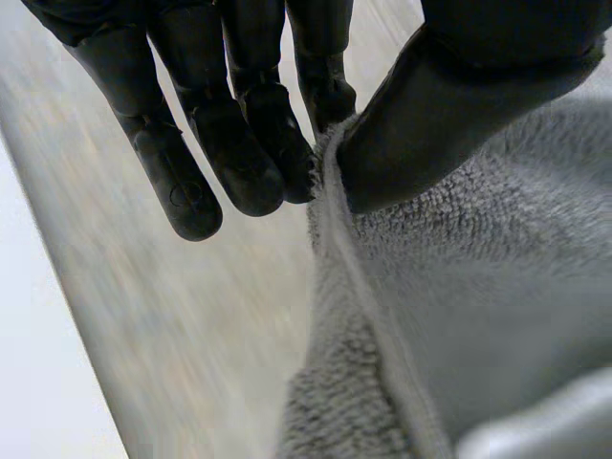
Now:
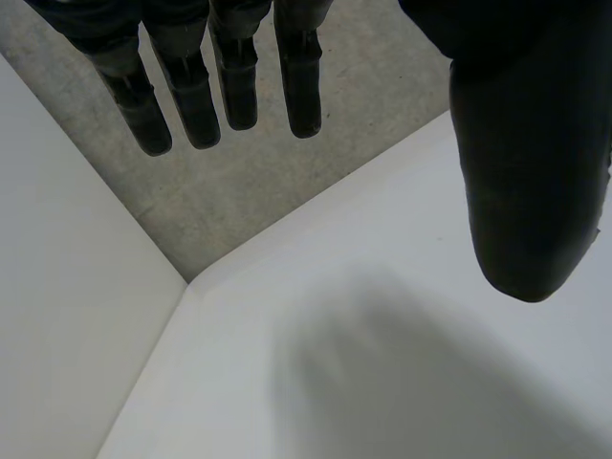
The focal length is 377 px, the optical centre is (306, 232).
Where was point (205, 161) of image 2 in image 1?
[239, 398]
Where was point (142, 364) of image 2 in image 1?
out of view
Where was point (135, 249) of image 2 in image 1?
out of view
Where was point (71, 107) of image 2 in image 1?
[100, 314]
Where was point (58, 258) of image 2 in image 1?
out of view
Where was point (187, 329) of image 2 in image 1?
out of view
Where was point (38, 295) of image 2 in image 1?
out of view
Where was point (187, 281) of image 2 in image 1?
out of view
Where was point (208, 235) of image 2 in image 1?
out of view
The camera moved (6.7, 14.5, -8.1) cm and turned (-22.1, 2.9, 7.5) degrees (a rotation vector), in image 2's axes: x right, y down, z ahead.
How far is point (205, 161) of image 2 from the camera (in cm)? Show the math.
In image 1: (239, 398)
Lens distortion: small
Corrected for the turn = (239, 398) rotated by (22.1, -2.9, -7.5) degrees = (237, 252)
Parallax in y = 252 - 161 = 91 px
Pixels from centre = 252 - 232 = 20 px
Depth = (focal length × move down - pixels from centre × move ahead) / parallax = (377 × 14.5 - 20 × (-8.1)) / 91 = (5466.5 - (-162)) / 91 = 5628.5 / 91 = 61.9 cm
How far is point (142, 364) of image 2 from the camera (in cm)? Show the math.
In image 1: out of view, so can't triangulate
Depth by eye ≈ 42.3 cm
